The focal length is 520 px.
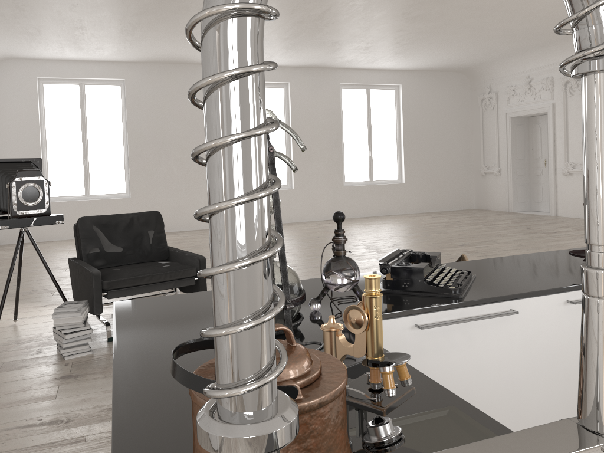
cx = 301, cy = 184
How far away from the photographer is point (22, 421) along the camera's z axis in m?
2.88

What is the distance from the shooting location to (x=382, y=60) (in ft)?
40.7

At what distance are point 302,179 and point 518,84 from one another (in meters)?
5.83

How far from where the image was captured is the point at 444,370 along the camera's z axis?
1.66m

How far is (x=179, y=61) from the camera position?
1159 cm

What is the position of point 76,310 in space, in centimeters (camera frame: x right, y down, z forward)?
(-167, 93, 388)

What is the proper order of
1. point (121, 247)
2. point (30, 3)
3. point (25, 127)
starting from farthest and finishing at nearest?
point (25, 127) > point (30, 3) > point (121, 247)

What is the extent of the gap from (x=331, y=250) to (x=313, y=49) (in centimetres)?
472

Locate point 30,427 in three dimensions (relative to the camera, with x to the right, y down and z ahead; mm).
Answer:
(-1461, 1305, 2806)

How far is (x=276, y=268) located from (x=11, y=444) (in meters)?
2.14

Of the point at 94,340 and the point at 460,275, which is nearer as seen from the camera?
the point at 460,275

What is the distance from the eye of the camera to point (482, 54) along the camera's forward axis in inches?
479

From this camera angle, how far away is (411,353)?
5.30 feet

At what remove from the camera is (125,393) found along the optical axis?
3.54 ft

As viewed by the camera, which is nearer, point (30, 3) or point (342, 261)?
point (342, 261)

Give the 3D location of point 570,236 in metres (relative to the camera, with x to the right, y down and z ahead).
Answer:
(4.52, 0.88, 8.80)

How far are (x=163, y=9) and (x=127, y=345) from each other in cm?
741

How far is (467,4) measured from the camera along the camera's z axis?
8.24m

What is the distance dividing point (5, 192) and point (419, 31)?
7.77m

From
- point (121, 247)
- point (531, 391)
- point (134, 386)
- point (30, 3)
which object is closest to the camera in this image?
point (134, 386)

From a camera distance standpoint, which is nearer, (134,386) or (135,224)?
(134,386)

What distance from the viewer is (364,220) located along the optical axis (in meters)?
12.6

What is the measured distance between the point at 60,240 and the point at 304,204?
18.3 feet
